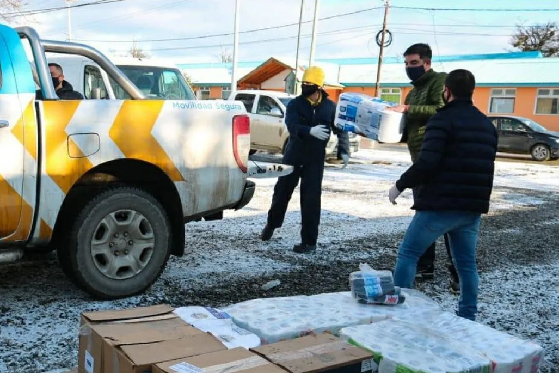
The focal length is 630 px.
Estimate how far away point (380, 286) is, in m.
3.740
